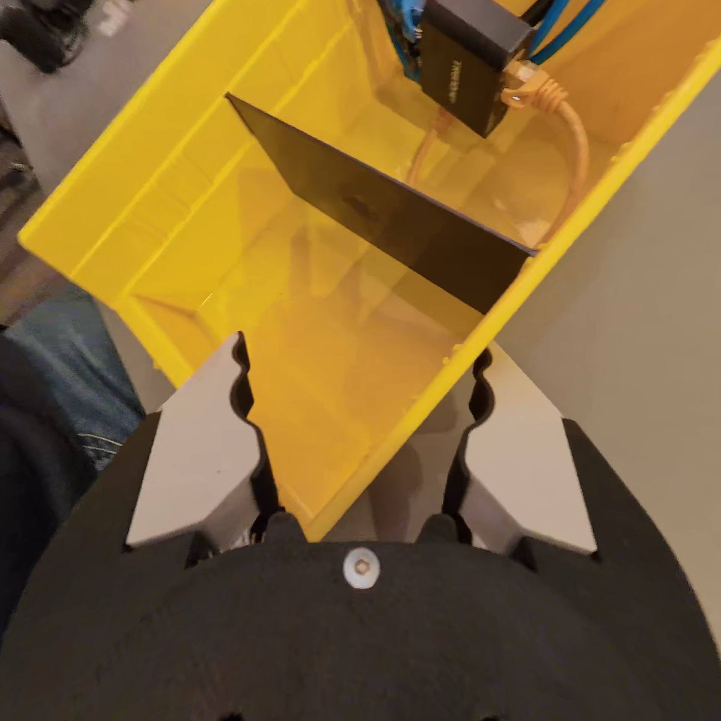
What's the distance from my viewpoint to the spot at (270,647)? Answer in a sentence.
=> Seen from the camera, the spot at (270,647) lies at a depth of 0.041 m.
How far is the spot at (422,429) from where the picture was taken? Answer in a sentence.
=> Relative to the camera, the spot at (422,429) sits at a depth of 0.177 m.
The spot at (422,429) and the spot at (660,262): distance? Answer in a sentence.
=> The straight-line distance between the spot at (422,429) and the spot at (660,262) is 0.156 m.
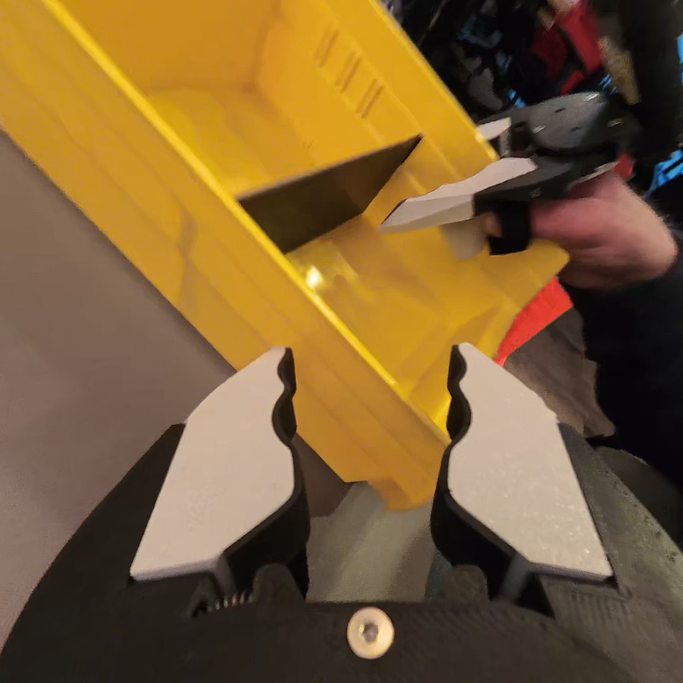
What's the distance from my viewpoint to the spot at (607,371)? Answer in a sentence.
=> Seen from the camera, the spot at (607,371) lies at a depth of 0.316 m.
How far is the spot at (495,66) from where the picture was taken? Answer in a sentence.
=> Relative to the camera, the spot at (495,66) sits at a depth of 2.720 m.
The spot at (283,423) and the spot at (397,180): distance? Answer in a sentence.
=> The straight-line distance between the spot at (283,423) and the spot at (397,180) is 0.252 m.
